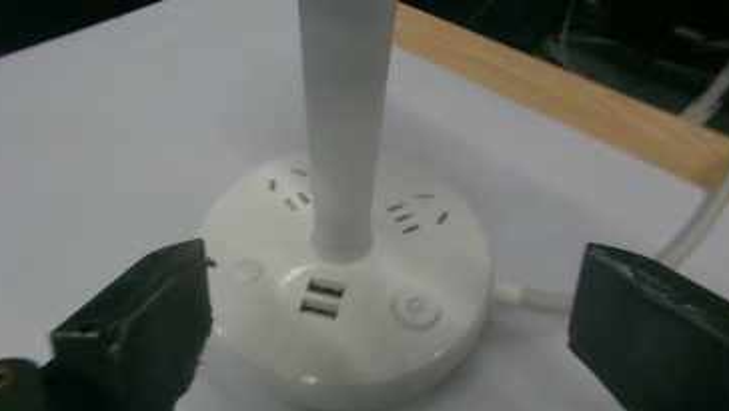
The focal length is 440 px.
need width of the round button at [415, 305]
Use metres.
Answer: 0.015 m
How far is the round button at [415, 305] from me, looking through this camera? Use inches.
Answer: 5.9 in
